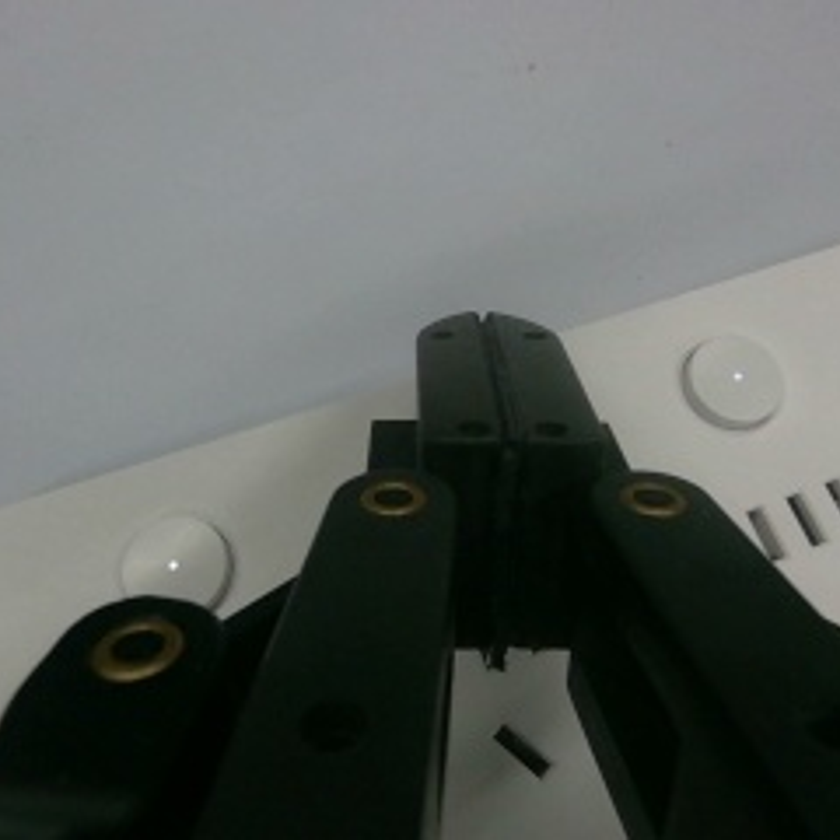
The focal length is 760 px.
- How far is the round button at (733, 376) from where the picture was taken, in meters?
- 0.11 m.
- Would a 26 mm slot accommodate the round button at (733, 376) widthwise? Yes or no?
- Yes.
